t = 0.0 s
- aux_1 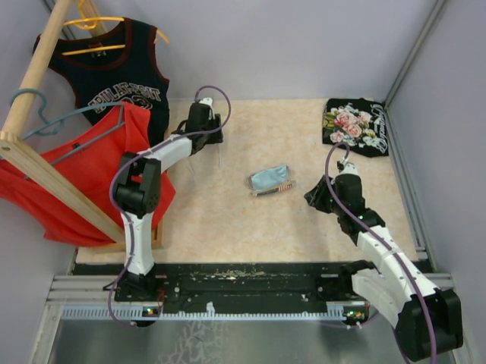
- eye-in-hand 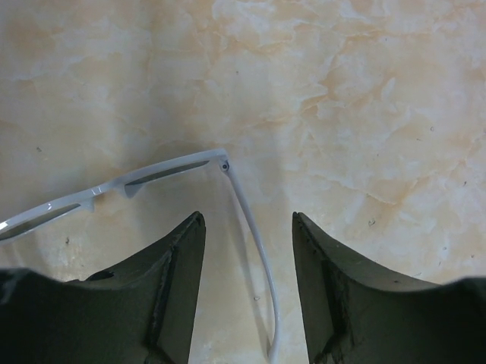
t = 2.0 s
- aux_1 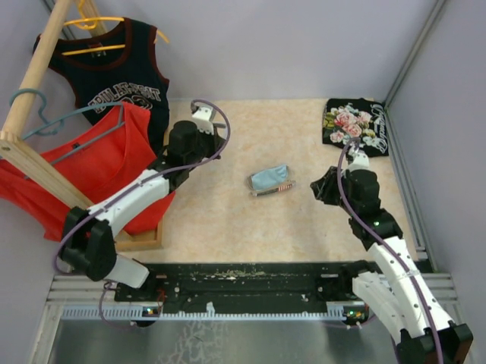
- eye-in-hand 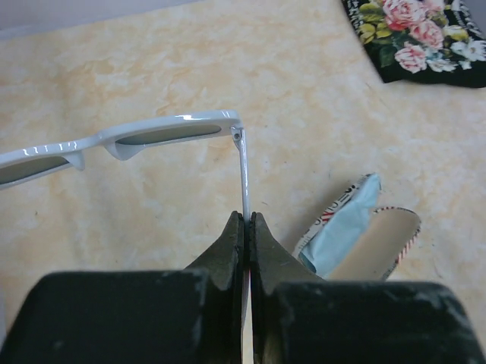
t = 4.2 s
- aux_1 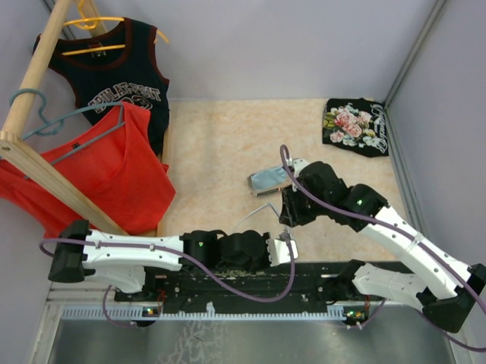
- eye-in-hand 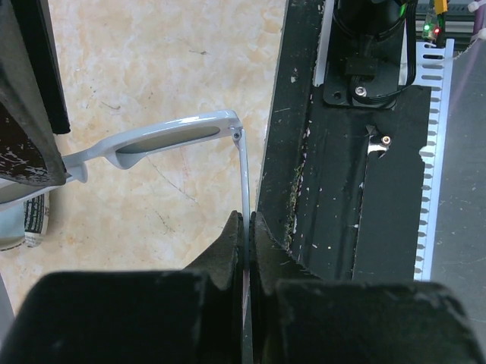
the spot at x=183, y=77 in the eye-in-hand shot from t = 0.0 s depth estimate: 20 cm
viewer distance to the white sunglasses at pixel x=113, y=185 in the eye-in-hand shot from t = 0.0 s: 19 cm
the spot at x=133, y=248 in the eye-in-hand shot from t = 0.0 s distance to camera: 19 cm
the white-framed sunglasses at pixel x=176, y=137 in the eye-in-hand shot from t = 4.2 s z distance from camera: 13 cm
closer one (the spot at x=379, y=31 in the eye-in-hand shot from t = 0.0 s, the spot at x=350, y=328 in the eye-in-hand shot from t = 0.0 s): The spot at x=350, y=328 in the eye-in-hand shot from t = 0.0 s
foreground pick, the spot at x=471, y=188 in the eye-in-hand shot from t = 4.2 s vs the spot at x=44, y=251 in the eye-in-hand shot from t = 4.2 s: The spot at x=471, y=188 in the eye-in-hand shot from t = 4.2 s
